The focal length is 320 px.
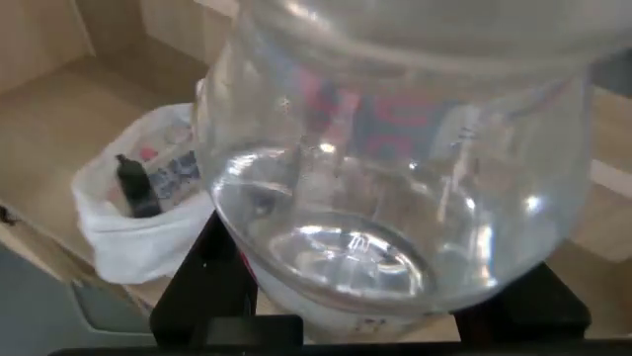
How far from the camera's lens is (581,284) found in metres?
0.52

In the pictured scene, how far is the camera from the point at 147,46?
0.70m

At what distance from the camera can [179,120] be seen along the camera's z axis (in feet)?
1.74

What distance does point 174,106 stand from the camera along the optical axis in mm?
548

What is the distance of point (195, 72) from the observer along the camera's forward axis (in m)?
0.68

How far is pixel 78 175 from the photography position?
0.44 meters

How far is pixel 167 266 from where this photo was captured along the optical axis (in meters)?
0.44

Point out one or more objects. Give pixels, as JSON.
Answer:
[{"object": "bag", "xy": [148, 247]}]
